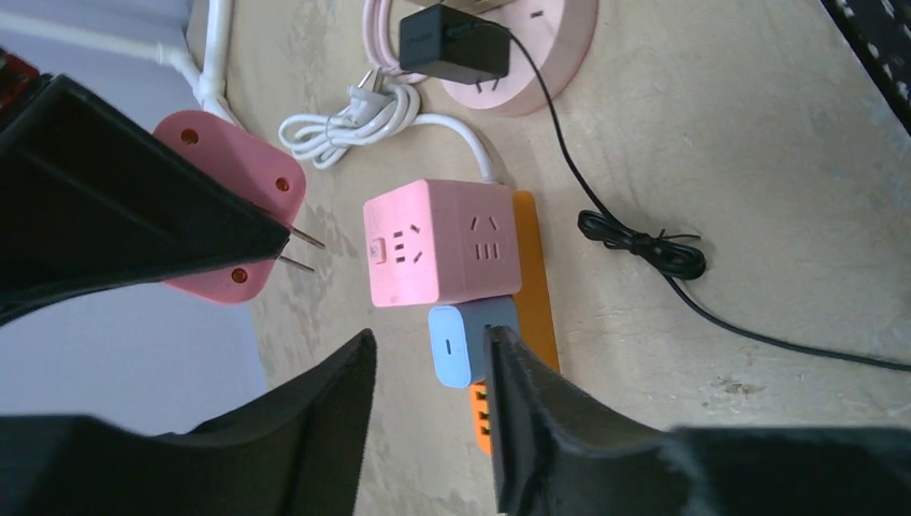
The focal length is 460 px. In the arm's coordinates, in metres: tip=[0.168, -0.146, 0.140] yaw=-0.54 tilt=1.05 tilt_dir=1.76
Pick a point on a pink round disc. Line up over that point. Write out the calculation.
Pink round disc: at (551, 24)
Spot straight below the gripper: (642, 288)
Error right in the image ≈ -0.041 m
Error up in the image ≈ 0.131 m
Image right, in the arm's axes = (cos(yaw), sin(yaw)) = (cos(-0.54), sin(-0.54)) = (0.858, -0.514)
Image up, in the arm's axes = (-sin(yaw), cos(yaw)) = (0.514, 0.858)
Move = error right × image right + error up × image up = -0.041 × (0.858, -0.514) + 0.131 × (0.514, 0.858) = (0.032, 0.133) m
Goal = tip + move = (0.168, -0.146) + (0.032, 0.133) = (0.200, -0.013) m
Length of the move = √(0.032² + 0.133²) = 0.137 m
Lined up already (within 0.02 m)? 0.137 ≥ 0.02, so no
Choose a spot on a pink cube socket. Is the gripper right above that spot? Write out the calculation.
Pink cube socket: at (440, 223)
Spot straight below the gripper: (642, 288)
Error right in the image ≈ -0.057 m
Error up in the image ≈ 0.032 m
Image right, in the arm's axes = (cos(yaw), sin(yaw)) = (cos(-0.54), sin(-0.54)) = (0.858, -0.514)
Image up, in the arm's axes = (-sin(yaw), cos(yaw)) = (0.514, 0.858)
Move = error right × image right + error up × image up = -0.057 × (0.858, -0.514) + 0.032 × (0.514, 0.858) = (-0.032, 0.057) m
Goal = tip + move = (0.168, -0.146) + (-0.032, 0.057) = (0.136, -0.089) m
Length of the move = √((-0.032)² + 0.057²) = 0.065 m
Lined up (within 0.02 m)? 0.065 ≥ 0.02, so no
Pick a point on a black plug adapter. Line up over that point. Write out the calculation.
Black plug adapter: at (453, 53)
Spot straight below the gripper: (642, 288)
Error right in the image ≈ -0.066 m
Error up in the image ≈ 0.113 m
Image right, in the arm's axes = (cos(yaw), sin(yaw)) = (cos(-0.54), sin(-0.54)) = (0.858, -0.514)
Image up, in the arm's axes = (-sin(yaw), cos(yaw)) = (0.514, 0.858)
Move = error right × image right + error up × image up = -0.066 × (0.858, -0.514) + 0.113 × (0.514, 0.858) = (0.001, 0.131) m
Goal = tip + move = (0.168, -0.146) + (0.001, 0.131) = (0.169, -0.015) m
Length of the move = √(0.001² + 0.131²) = 0.131 m
Lined up already (within 0.02 m)? 0.131 ≥ 0.02, so no
